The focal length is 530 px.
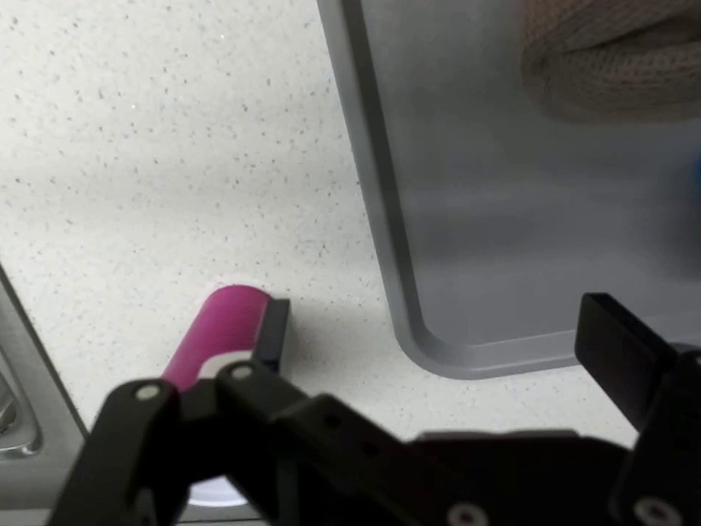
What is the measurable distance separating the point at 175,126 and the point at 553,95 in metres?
0.209

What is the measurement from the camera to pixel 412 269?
14.21 inches

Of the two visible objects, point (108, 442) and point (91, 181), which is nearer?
point (108, 442)

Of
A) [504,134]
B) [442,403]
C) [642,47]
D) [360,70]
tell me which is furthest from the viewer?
[442,403]

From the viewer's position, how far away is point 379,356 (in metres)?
0.410

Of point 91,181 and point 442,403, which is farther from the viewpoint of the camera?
point 442,403

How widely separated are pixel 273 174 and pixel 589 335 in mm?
218

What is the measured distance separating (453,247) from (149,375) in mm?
257

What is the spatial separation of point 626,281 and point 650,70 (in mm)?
181

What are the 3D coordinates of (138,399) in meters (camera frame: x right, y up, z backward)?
(-0.042, -0.027, -0.104)

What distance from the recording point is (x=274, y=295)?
14.78 inches

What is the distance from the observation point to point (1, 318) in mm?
385

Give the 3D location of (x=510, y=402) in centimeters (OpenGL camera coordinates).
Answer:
(12.9, -11.3, -43.8)

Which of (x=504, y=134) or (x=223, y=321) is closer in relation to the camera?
(x=504, y=134)

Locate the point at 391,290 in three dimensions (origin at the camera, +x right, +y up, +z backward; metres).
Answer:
(0.027, -0.018, -0.354)

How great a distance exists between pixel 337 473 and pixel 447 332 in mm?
319

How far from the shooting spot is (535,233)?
1.140ft

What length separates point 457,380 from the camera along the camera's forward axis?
425 mm

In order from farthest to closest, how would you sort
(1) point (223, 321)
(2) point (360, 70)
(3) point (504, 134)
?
(1) point (223, 321) > (3) point (504, 134) > (2) point (360, 70)

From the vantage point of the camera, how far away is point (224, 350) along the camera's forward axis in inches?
12.06

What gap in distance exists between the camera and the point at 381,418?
17.63 inches

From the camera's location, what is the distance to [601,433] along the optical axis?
46.1cm

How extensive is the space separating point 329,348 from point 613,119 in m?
0.243
